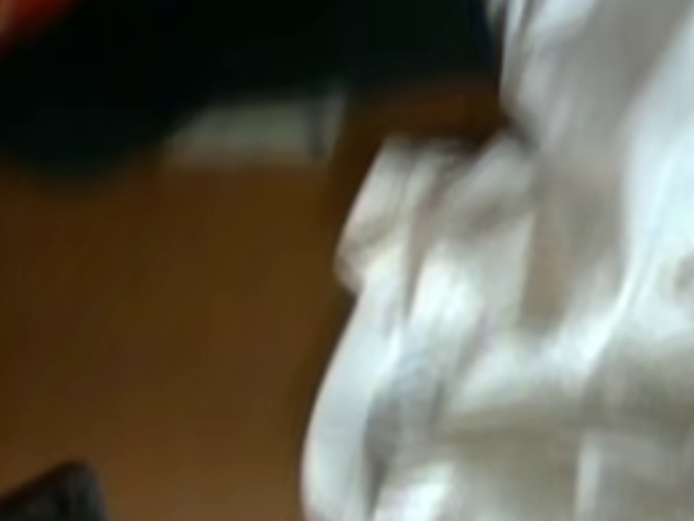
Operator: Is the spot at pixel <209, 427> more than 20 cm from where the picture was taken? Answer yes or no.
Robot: yes
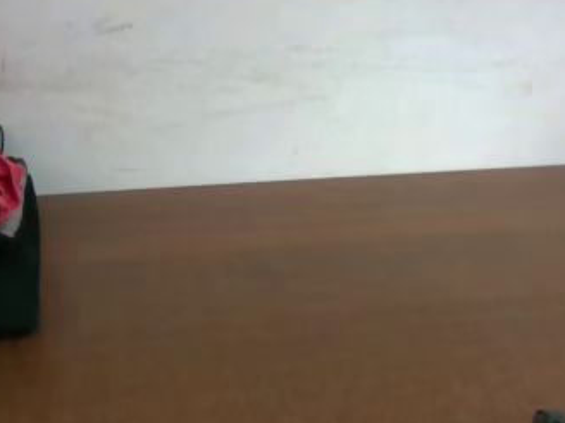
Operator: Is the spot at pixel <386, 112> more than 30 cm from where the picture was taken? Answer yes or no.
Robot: yes
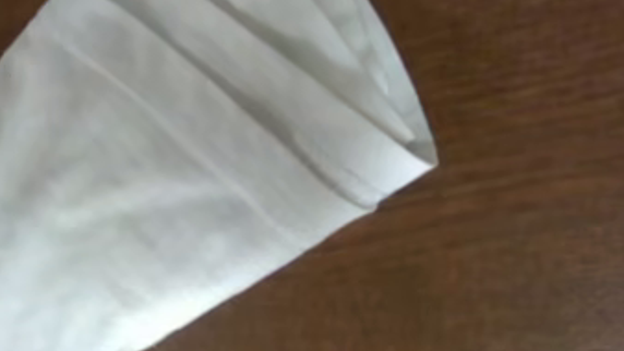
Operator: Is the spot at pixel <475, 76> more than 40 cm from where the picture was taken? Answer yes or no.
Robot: no
